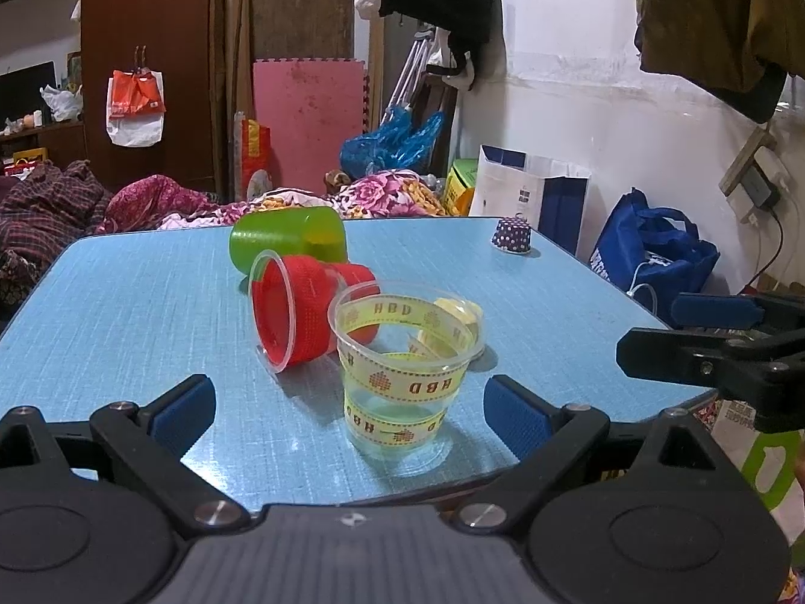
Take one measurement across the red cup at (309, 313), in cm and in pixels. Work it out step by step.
True size ≈ 6.2 cm
Edges: (303, 361), (316, 260)
Size in the image = √((316 - 303)² + (361 - 260)²) = 102 px
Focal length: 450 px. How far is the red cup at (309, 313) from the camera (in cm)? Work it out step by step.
Depth = focal length · true size / size in the image = 450 · 6.2 / 102 = 27.4 cm
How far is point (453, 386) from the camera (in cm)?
21.1
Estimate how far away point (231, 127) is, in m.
2.547
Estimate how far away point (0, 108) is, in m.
2.183
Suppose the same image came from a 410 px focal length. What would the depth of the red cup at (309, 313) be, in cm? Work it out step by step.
Depth = focal length · true size / size in the image = 410 · 6.2 / 102 = 24.9 cm
